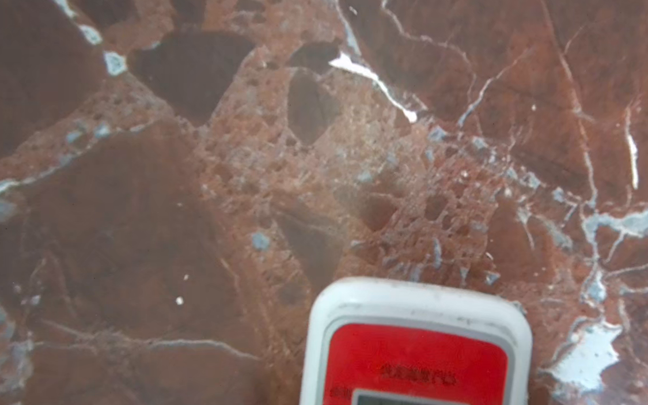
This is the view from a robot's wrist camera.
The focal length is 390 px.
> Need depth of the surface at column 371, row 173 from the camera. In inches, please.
4.2in.
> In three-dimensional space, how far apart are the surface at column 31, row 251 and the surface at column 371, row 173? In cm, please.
9.5cm.
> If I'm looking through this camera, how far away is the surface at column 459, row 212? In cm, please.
10.1cm.
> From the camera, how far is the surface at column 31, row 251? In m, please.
0.125m.
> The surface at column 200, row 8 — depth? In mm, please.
119mm.
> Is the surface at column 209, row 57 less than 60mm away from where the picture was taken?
No.
